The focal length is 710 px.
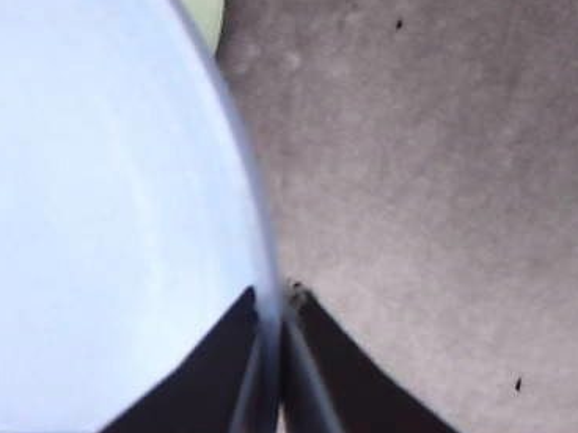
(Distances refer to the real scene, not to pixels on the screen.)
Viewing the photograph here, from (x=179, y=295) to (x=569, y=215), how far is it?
0.670 ft

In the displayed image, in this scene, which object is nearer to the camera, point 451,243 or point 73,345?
point 73,345

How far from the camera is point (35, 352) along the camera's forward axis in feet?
0.563

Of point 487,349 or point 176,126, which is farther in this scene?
point 487,349

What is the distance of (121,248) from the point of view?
5.99 inches

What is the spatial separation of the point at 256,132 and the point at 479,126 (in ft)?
0.361

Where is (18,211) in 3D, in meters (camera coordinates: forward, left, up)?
(0.162, 0.062, 0.001)

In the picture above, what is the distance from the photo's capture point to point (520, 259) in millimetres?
305

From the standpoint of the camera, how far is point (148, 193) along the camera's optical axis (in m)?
0.145

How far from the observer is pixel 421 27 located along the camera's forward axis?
315mm

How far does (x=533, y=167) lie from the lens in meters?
0.300

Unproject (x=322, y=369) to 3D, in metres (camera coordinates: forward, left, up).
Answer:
(0.099, -0.005, -0.021)

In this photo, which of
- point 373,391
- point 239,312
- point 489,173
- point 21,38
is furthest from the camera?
point 489,173

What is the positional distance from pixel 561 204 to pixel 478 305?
5.6 cm

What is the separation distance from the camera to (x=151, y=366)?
0.505 ft

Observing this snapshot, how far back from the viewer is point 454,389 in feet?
1.056

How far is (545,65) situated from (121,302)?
0.215 metres

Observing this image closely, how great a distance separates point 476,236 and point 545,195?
0.111 ft

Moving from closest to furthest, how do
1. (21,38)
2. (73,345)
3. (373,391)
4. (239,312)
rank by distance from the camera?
1. (373,391)
2. (239,312)
3. (21,38)
4. (73,345)

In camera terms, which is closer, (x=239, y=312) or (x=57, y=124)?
(x=239, y=312)

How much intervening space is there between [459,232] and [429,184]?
0.083 ft

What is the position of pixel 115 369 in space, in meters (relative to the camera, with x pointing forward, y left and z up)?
(0.160, 0.039, -0.034)

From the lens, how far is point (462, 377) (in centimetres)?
32.0
